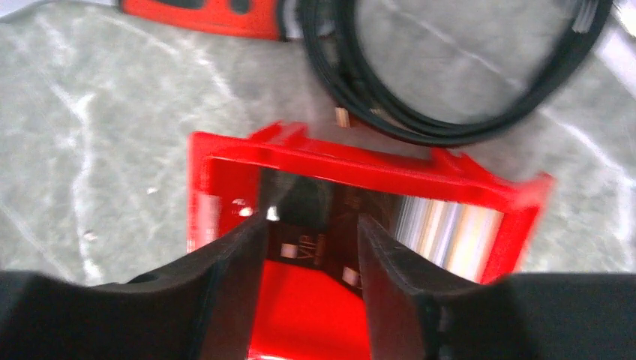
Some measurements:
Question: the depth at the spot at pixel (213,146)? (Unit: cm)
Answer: I'd say 13.9 cm.

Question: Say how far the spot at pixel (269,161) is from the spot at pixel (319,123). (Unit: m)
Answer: 0.084 m

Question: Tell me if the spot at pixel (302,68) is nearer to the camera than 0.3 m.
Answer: yep

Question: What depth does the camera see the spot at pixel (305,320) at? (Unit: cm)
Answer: 19.3 cm, roughly.

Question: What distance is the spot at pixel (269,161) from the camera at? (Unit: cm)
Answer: Estimated at 13.6 cm.

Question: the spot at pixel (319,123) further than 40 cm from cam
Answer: nope

